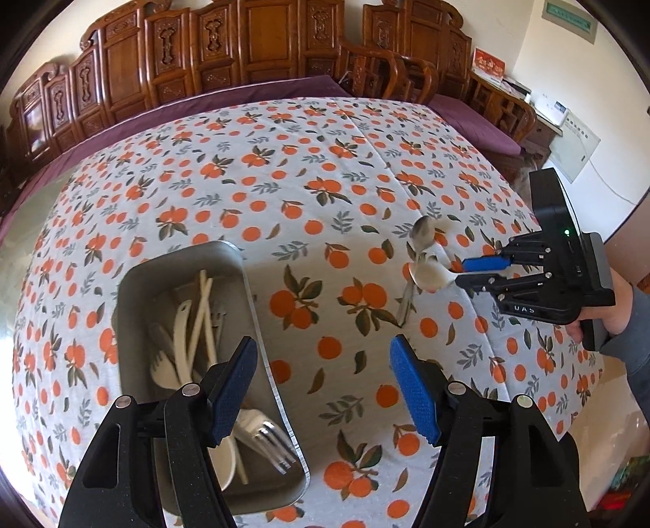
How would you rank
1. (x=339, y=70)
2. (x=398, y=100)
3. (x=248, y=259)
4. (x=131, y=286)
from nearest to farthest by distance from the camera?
1. (x=131, y=286)
2. (x=248, y=259)
3. (x=398, y=100)
4. (x=339, y=70)

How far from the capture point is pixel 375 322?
0.751 ft

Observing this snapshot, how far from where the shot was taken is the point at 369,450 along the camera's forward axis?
169 millimetres

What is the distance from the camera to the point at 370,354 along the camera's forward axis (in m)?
0.21

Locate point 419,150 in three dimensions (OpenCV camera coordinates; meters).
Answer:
(0.177, -0.238, 0.404)

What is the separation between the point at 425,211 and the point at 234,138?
1.125 ft

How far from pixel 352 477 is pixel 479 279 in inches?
8.85

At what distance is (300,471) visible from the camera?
0.515ft

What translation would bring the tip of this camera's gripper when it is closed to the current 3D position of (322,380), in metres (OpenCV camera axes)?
(-0.001, 0.053, 0.068)

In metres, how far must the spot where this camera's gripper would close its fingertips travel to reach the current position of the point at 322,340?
0.09

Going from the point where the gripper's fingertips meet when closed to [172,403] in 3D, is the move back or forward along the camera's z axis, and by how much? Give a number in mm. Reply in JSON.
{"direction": "back", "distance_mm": 67}

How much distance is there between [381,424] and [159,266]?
9.40 inches

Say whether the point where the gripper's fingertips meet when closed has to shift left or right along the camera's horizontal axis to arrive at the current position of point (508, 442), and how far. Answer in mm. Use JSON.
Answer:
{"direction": "right", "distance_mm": 59}

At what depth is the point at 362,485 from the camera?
0.15 metres

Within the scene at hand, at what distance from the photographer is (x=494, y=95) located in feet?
2.73

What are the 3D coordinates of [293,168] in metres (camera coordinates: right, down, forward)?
(-0.045, -0.155, 0.334)

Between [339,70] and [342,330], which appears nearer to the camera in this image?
[342,330]

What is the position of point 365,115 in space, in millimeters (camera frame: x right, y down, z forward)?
(90, -355, 463)

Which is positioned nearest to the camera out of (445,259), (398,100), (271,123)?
(445,259)

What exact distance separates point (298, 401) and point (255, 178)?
281 mm

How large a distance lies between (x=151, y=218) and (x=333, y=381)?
0.993 ft

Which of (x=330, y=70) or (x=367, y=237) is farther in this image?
(x=330, y=70)

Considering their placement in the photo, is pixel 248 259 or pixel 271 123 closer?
pixel 248 259

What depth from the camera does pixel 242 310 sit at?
0.22 m

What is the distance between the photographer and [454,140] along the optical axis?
0.46m

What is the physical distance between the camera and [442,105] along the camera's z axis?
2.753ft

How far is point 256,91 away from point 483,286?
102.6 centimetres
